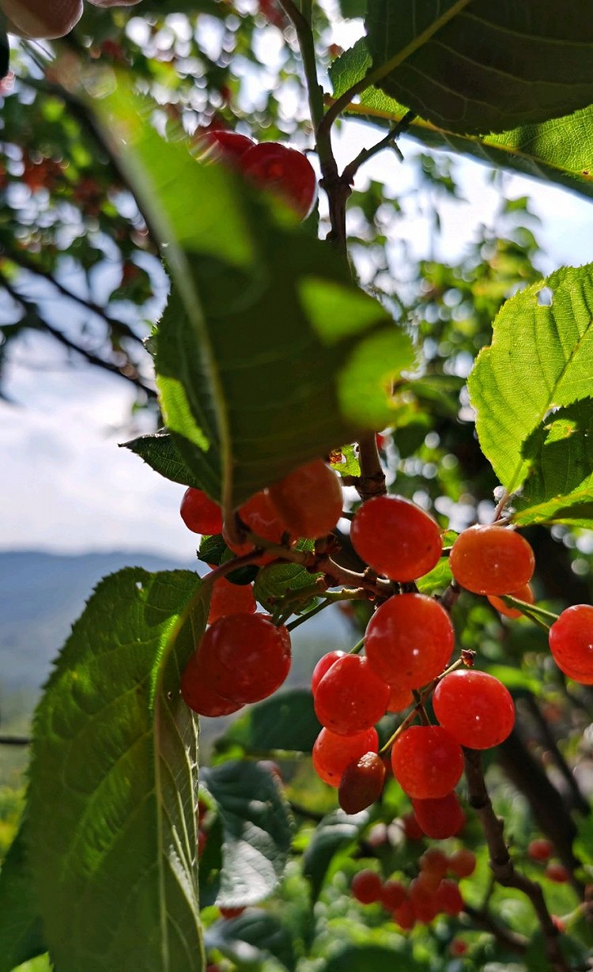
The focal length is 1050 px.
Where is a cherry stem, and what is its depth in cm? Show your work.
Location: (420, 705)
Edge pixels: (379, 754), (462, 657)
Size in the image = sqrt((462 - 379)^2 + (754 - 657)^2) = 128 px
Actual size: about 3.1 cm
Depth = focal length * actual size / size in the image = 1050 * 3.1 / 128 = 25.4 cm
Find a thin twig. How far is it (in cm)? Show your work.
Location: (379, 147)
Edge pixels: (343, 177), (415, 115)
Size in the image = sqrt((415 - 343)^2 + (177 - 115)^2) = 95 px
Actual size: about 2.0 cm
Depth = focal length * actual size / size in the image = 1050 * 2.0 / 95 = 22.1 cm
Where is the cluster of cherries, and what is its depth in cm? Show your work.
Location: (420, 888)
Edge pixels: (360, 903), (473, 873)
Size in the image = sqrt((473 - 360)^2 + (903 - 873)^2) = 117 px
Actual size: about 6.6 cm
Depth = focal length * actual size / size in the image = 1050 * 6.6 / 117 = 59.2 cm
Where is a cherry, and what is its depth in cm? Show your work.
Location: (409, 640)
Edge pixels: (394, 684), (424, 594)
Size in the image = sqrt((424 - 394)^2 + (684 - 594)^2) = 95 px
Actual size: about 1.9 cm
Depth = focal length * actual size / size in the image = 1050 * 1.9 / 95 = 21.0 cm
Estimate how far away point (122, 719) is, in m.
0.209
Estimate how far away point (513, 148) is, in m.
0.262
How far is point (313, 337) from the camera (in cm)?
15.2
